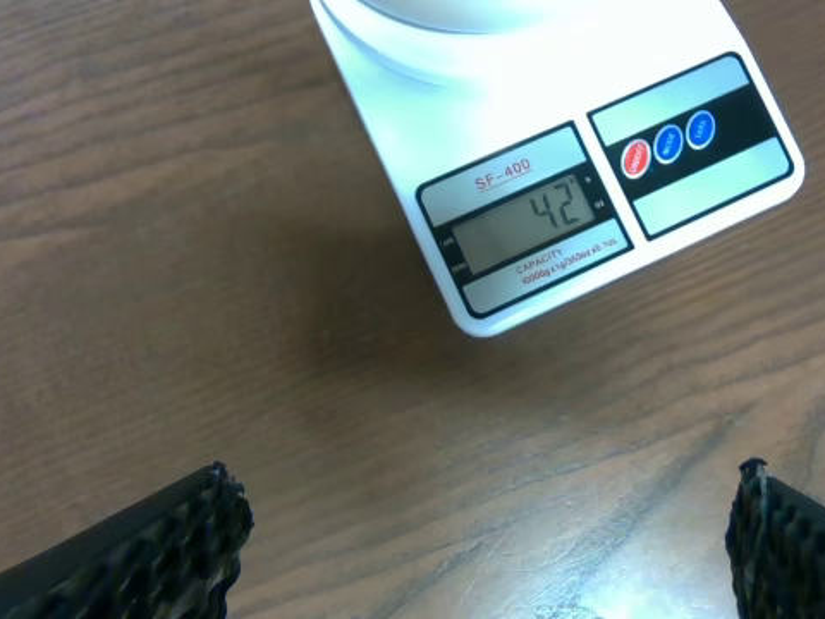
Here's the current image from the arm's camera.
<question>Is the separation between the scale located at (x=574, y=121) and the tool tip below 100 mm? Reply YES or NO.</question>
<answer>NO</answer>
<question>am I lined up on the display to within 50 mm
Reply YES or NO.</question>
<answer>YES</answer>
<question>how much further does the gripper need to advance to be level with the display
Answer in millimeters.</question>
<answer>136</answer>
